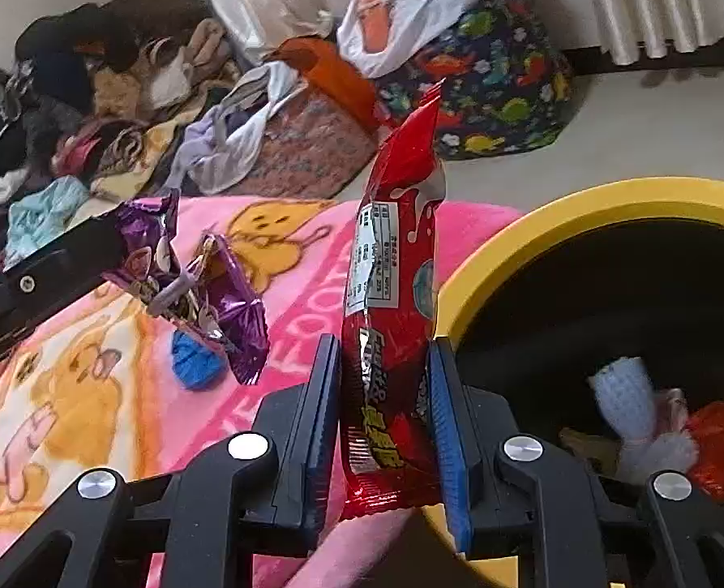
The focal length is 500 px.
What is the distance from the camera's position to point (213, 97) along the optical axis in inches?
69.25

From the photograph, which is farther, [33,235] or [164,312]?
[33,235]

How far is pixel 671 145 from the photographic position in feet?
3.23

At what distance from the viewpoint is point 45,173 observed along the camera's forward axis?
1529 mm

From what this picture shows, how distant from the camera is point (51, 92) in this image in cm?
145.3

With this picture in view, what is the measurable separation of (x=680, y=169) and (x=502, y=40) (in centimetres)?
51.9

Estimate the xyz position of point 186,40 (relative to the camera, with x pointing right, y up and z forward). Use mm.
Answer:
(-690, 949, 1653)

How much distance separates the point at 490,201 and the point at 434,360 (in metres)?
1.15

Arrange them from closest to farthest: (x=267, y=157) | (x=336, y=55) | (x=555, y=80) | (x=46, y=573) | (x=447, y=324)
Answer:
(x=46, y=573) → (x=447, y=324) → (x=555, y=80) → (x=267, y=157) → (x=336, y=55)

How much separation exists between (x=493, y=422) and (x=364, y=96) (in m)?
1.78

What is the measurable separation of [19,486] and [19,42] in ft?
5.98

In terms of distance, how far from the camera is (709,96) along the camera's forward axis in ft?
3.26

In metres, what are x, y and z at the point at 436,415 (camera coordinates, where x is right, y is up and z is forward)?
(0.015, -0.025, 0.101)

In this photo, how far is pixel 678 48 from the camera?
96.7cm

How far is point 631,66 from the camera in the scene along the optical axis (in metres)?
1.21

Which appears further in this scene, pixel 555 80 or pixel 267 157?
pixel 267 157

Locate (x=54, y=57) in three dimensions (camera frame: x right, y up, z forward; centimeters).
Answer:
(-114.3, 81.3, 141.4)

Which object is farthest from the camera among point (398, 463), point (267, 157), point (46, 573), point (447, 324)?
point (267, 157)

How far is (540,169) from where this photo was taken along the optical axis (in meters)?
1.18

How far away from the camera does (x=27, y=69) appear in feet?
4.65

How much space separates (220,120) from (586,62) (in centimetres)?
115.3

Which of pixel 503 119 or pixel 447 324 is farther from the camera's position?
pixel 503 119

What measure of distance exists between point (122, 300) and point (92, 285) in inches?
21.93
